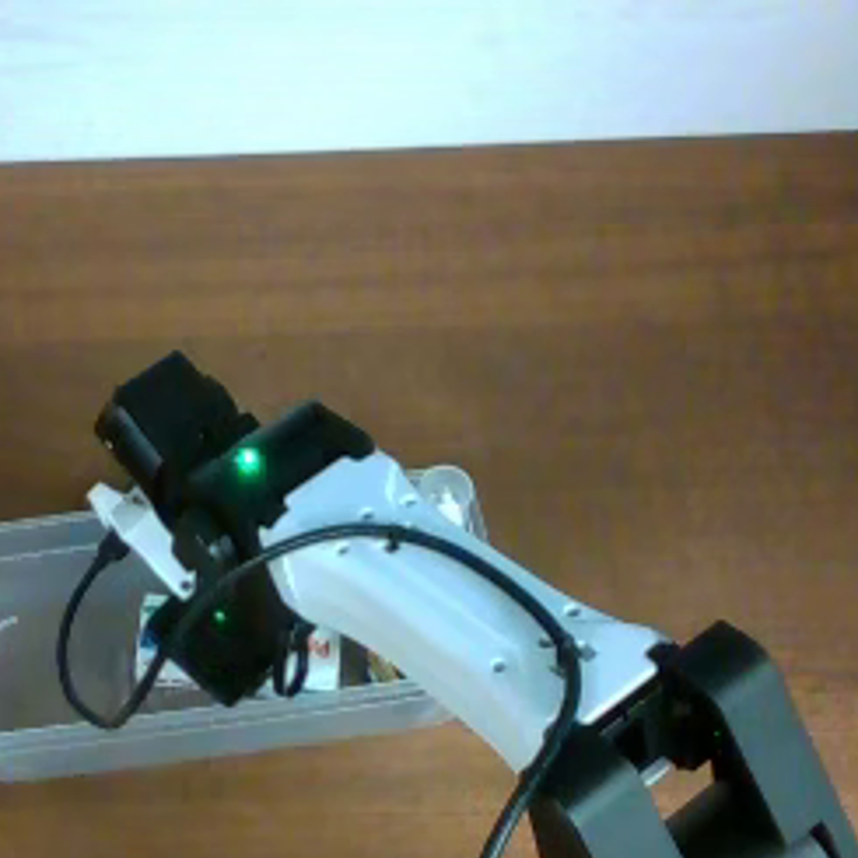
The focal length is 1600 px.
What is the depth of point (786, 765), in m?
0.531
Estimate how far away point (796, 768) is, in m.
0.533
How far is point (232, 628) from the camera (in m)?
0.805
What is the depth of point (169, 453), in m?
0.737
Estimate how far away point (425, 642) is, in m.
0.593
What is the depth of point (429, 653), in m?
0.596
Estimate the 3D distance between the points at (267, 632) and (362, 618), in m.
0.171
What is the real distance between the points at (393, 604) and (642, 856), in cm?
13.8
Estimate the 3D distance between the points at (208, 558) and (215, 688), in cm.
16.7
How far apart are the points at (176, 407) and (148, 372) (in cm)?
2.2
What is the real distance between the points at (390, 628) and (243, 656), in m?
0.227
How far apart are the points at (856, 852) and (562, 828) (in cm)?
11.2
